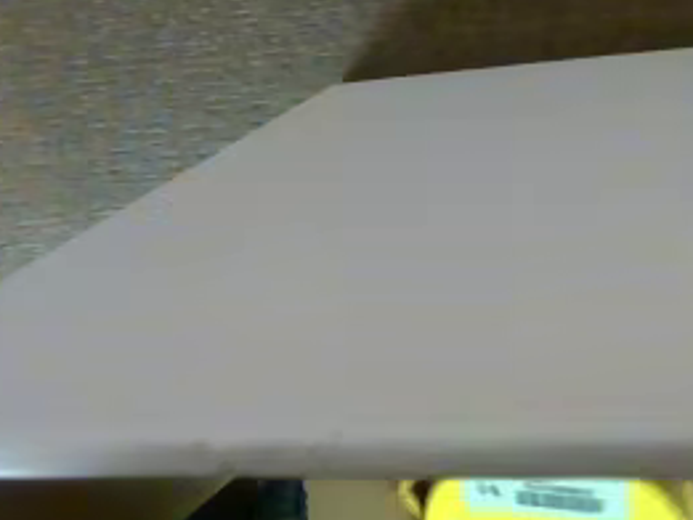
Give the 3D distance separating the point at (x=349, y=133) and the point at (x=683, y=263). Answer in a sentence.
The segment joining the point at (x=349, y=133) and the point at (x=683, y=263) has a length of 63 mm.
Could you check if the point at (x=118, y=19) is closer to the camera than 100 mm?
no
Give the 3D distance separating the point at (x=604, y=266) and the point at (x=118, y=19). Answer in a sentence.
Measured point to point, the point at (x=604, y=266) and the point at (x=118, y=19) are 124 mm apart.
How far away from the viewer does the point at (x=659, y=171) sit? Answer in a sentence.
Judging by eye, the point at (x=659, y=171) is 75 mm from the camera.
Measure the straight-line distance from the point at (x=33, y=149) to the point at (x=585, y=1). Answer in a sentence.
The point at (x=33, y=149) and the point at (x=585, y=1) sit about 109 mm from each other.
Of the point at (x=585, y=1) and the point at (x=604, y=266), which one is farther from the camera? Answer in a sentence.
Looking at the point at (x=604, y=266) and the point at (x=585, y=1), the one further back is the point at (x=585, y=1).
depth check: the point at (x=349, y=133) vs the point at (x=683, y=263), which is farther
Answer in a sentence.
Measured from the camera, the farther of the point at (x=349, y=133) and the point at (x=683, y=263) is the point at (x=349, y=133).
